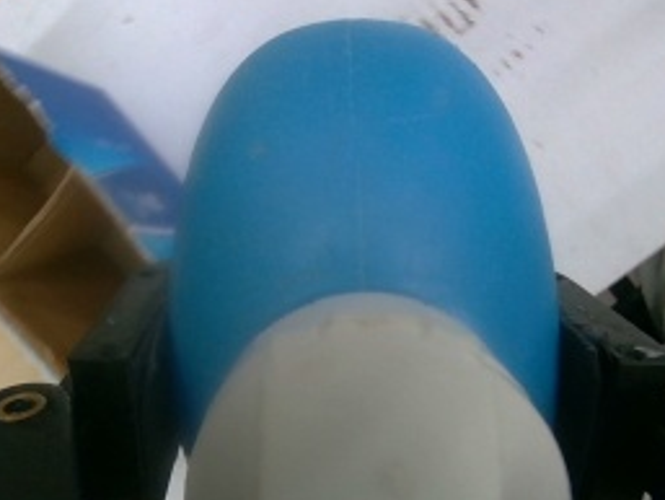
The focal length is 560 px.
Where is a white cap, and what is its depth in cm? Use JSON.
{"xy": [379, 480], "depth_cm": 5.5}
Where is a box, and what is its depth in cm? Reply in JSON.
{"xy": [37, 185], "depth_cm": 47.8}
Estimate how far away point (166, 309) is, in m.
0.087
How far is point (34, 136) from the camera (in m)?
0.458
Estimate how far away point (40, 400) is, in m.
0.073
